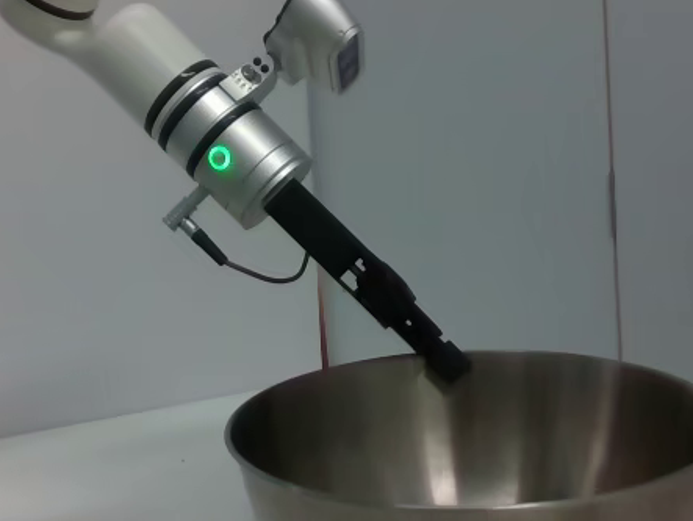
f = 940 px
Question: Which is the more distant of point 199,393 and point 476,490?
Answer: point 199,393

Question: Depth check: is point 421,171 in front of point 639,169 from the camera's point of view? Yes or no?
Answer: No.

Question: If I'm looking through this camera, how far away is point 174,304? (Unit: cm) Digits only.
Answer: 93.2

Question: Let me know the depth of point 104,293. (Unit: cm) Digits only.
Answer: 88.9

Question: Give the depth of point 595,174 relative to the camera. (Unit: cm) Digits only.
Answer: 73.2

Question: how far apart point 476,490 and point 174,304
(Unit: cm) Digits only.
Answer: 49.2

